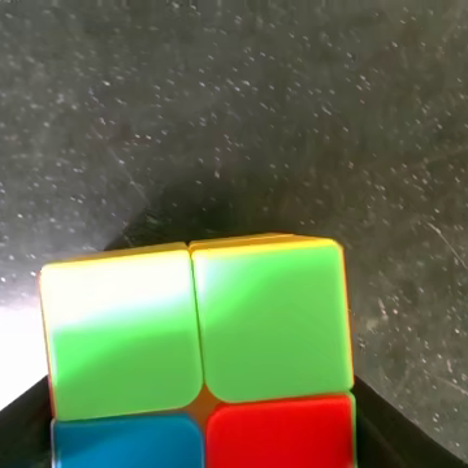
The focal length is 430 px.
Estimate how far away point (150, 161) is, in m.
0.120
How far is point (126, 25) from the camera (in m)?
0.119
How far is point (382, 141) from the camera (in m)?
0.125
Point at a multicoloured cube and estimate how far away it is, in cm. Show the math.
Location: (198, 329)
Edges: (50, 369), (349, 347)
Span in the image = √((349 - 50)² + (369 - 347)²) = 300 px
Actual span ≈ 5.2 cm
Depth = focal length · actual span / span in the image = 430 · 5.2 / 300 = 7.5 cm
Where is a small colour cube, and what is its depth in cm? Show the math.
Location: (137, 441)
Edges: (52, 441), (202, 441)
Span in the image = 202 - 52 = 150 px
Actual span ≈ 2.5 cm
Depth = focal length · actual span / span in the image = 430 · 2.5 / 150 = 7.2 cm
